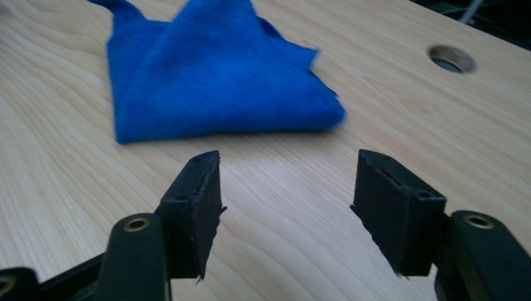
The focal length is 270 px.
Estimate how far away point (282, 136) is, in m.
0.208
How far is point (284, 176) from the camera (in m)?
0.188
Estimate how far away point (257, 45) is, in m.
0.227
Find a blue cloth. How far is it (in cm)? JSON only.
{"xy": [211, 75], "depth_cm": 20.3}
